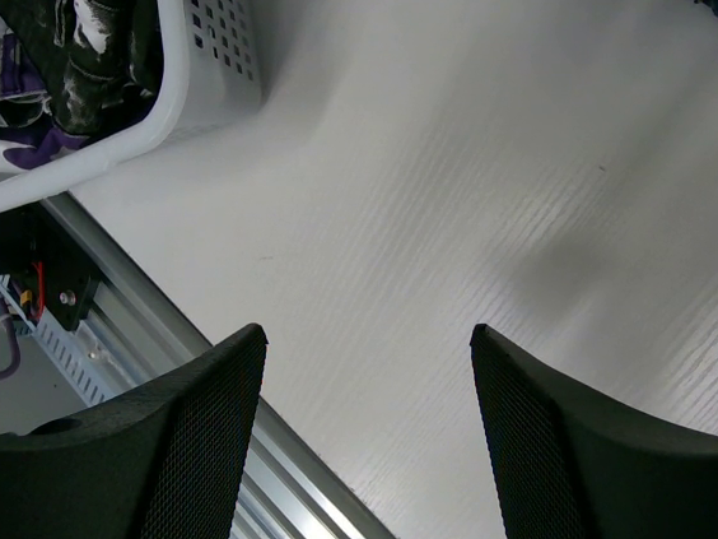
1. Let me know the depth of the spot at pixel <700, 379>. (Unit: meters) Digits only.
0.222
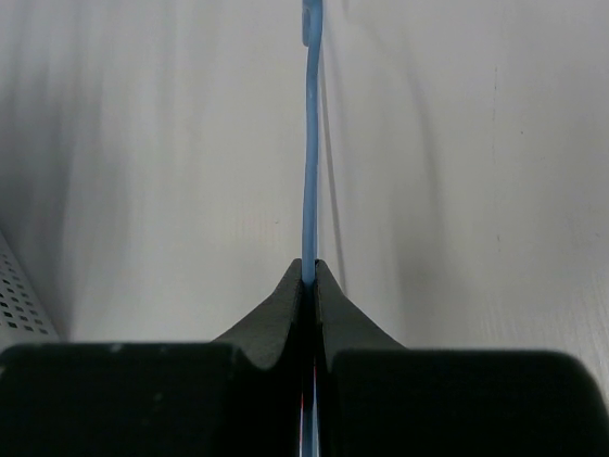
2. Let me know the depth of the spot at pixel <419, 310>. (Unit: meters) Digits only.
0.228
